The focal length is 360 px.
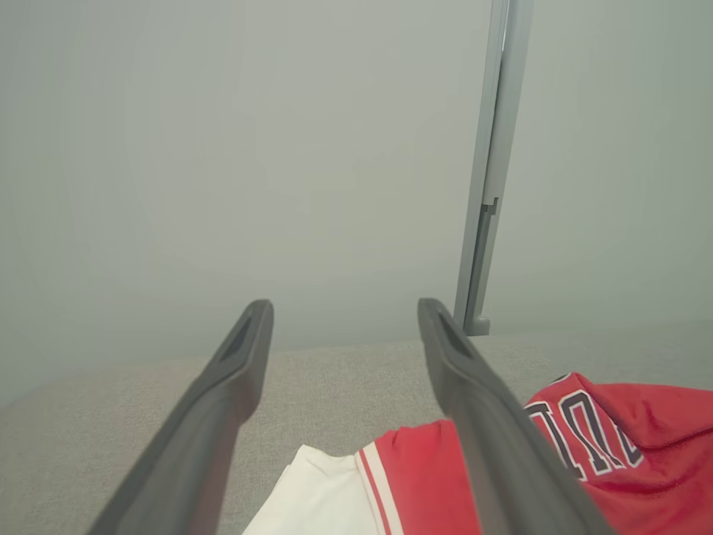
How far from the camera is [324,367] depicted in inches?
16.44

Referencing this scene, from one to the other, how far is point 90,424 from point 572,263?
87.7cm

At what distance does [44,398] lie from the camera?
0.375 m

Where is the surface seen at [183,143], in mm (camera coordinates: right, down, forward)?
(-276, -199, 586)

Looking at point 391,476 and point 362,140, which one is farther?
point 362,140

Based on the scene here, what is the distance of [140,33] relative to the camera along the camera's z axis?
0.527 metres

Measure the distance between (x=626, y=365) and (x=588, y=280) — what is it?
0.465 meters

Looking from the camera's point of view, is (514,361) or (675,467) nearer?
(675,467)

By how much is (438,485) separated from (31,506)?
295 mm

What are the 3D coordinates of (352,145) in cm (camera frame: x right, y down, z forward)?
(-0.7, -20.9, 63.7)

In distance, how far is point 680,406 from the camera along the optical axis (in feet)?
0.867

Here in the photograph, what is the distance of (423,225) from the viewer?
2.326 feet

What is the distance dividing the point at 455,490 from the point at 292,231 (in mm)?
514

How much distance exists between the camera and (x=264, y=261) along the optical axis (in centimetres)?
67.4

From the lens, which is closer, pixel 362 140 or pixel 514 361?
pixel 514 361

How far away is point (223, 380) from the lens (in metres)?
0.076

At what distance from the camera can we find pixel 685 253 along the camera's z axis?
2.738ft
